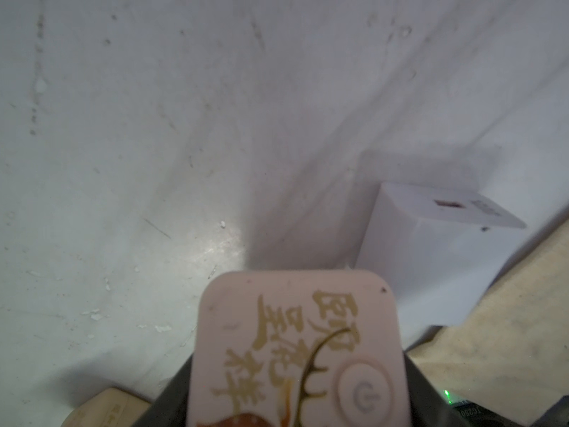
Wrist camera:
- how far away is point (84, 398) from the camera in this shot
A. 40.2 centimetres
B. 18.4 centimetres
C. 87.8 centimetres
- B.
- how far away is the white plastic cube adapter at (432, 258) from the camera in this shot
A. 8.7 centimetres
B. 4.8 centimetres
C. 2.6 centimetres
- A.
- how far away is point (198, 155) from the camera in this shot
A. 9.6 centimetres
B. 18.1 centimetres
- A.
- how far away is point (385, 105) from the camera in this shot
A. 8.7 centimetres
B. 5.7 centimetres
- A.
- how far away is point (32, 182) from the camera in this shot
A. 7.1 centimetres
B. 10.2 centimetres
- B.
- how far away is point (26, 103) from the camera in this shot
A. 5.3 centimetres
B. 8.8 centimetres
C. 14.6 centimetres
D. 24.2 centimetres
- B.
